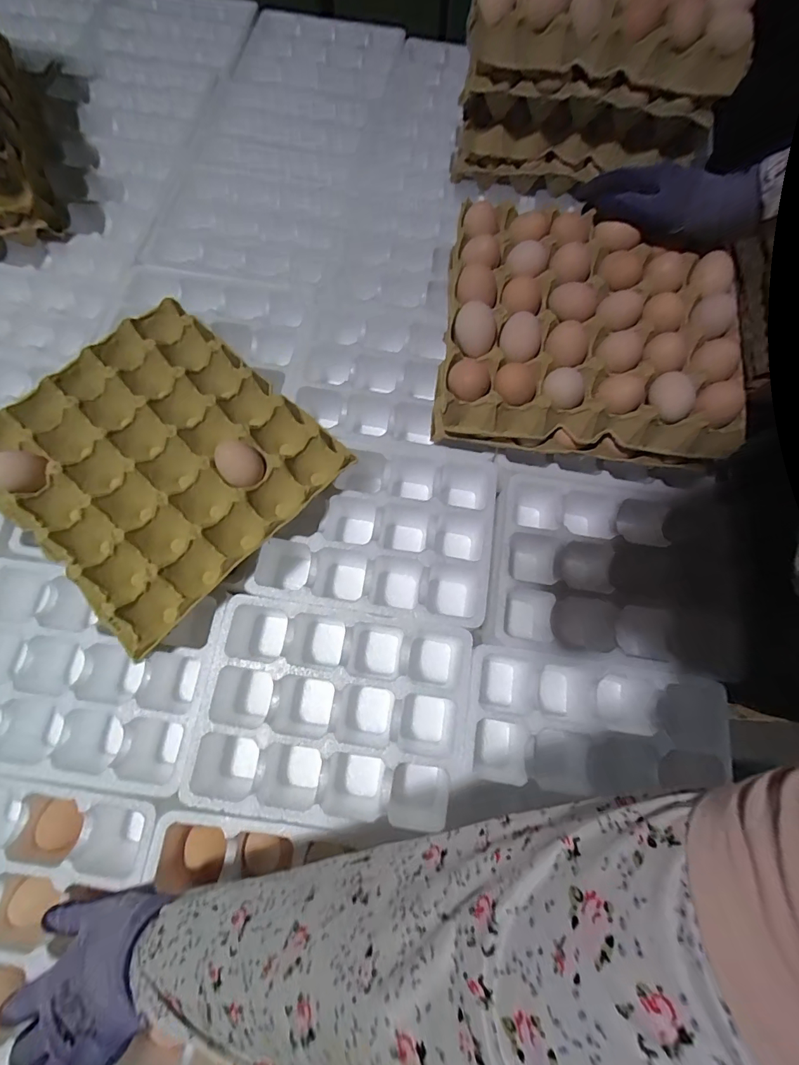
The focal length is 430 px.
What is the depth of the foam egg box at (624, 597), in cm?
48.0
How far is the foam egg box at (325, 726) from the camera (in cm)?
43.7
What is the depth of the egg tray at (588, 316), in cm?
46.4
